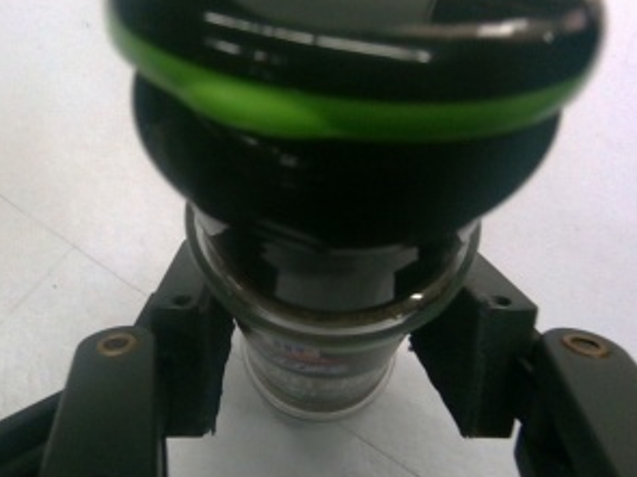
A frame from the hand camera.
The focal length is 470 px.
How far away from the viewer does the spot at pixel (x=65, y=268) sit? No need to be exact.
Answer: roughly 15 centimeters
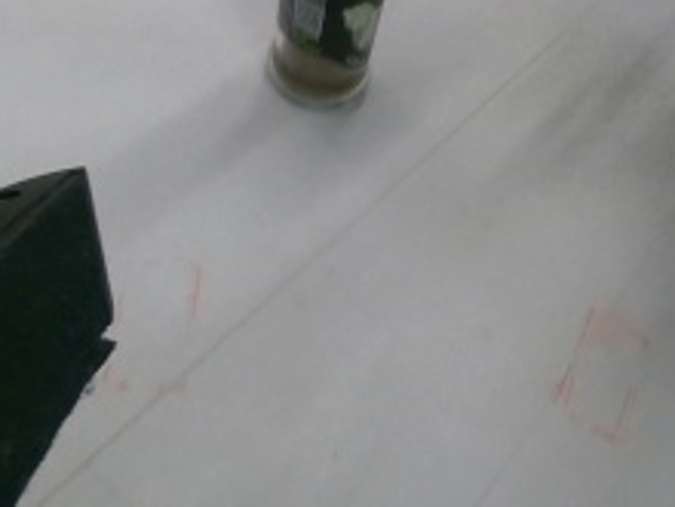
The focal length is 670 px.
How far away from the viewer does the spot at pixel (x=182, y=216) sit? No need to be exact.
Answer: roughly 23 centimeters
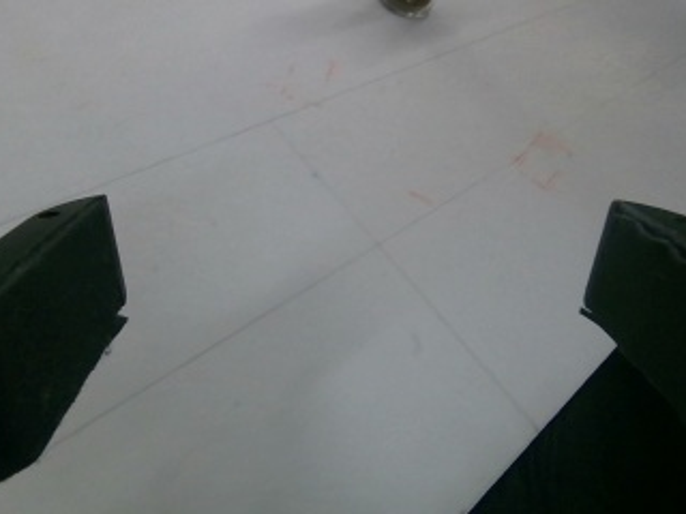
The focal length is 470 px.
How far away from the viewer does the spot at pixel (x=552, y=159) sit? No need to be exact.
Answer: roughly 29 centimeters
